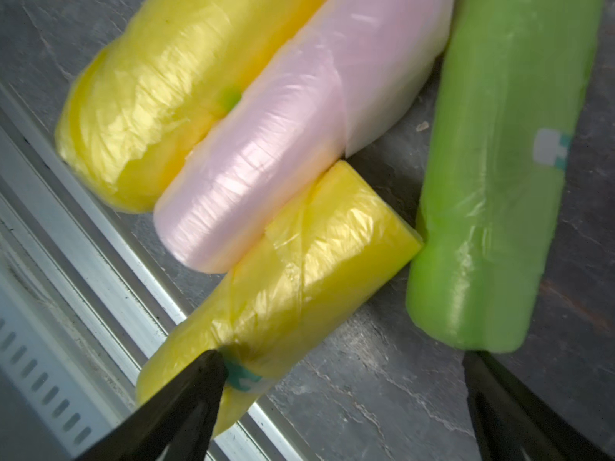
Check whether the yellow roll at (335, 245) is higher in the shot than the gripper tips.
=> yes
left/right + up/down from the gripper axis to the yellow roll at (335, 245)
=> left: 0.3 cm, up: 3.9 cm
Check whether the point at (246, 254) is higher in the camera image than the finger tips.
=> yes
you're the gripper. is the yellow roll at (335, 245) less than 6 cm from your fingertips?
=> yes
